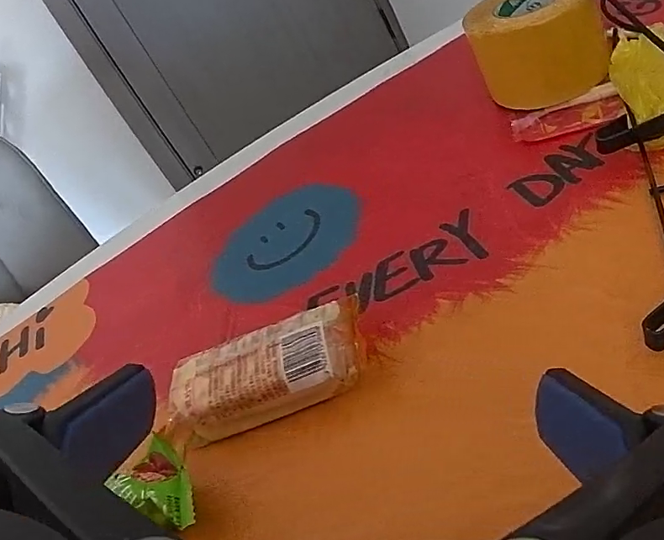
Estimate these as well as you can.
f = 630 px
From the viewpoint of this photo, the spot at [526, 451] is 20.0cm away.
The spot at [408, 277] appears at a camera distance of 28.8cm.
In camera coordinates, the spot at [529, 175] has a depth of 29.7cm.
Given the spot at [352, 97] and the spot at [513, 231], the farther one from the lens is the spot at [352, 97].
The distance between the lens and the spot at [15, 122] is 165.7cm.
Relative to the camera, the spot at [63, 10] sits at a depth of 153.5cm.
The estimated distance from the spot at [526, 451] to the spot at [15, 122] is 183.4cm.
